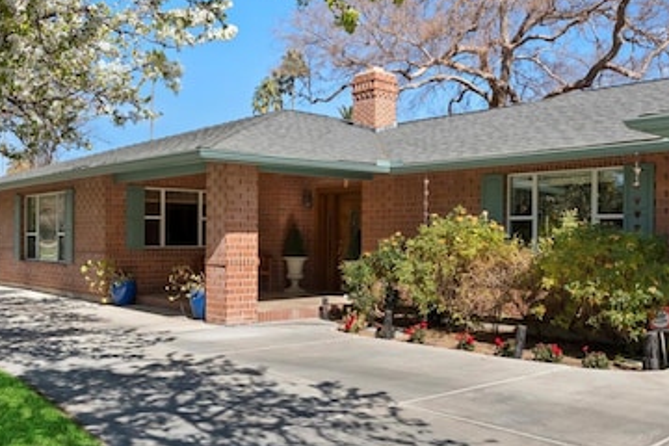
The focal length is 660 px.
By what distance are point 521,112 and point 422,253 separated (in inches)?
189

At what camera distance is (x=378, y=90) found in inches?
679

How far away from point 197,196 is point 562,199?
8.91m

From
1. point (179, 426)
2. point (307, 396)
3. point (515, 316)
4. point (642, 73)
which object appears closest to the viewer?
point (179, 426)

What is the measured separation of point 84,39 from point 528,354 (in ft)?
22.9

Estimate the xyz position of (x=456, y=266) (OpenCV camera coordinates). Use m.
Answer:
(1.87, 0.68, 10.15)

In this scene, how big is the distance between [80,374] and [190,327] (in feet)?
13.0

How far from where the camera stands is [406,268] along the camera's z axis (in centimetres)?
1079

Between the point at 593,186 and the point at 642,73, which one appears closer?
the point at 593,186

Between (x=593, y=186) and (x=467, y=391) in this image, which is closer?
(x=467, y=391)

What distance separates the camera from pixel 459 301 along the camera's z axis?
10125 millimetres

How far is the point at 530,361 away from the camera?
896 cm

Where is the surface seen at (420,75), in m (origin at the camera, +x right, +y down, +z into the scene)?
(3.38, -5.78, 26.23)

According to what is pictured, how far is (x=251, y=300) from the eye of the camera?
12010 millimetres

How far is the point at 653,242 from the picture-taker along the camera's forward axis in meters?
8.98

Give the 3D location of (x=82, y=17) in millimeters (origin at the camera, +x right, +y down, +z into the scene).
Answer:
(-2782, -2258, 7262)

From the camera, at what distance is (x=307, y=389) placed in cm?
684

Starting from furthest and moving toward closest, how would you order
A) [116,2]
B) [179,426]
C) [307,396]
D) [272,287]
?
1. [272,287]
2. [116,2]
3. [307,396]
4. [179,426]

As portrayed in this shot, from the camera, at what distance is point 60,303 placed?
1471 cm

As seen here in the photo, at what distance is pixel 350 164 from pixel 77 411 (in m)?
7.74

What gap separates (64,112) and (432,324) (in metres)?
6.81

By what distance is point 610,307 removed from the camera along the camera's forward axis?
8484 millimetres

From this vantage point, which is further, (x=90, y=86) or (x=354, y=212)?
(x=354, y=212)
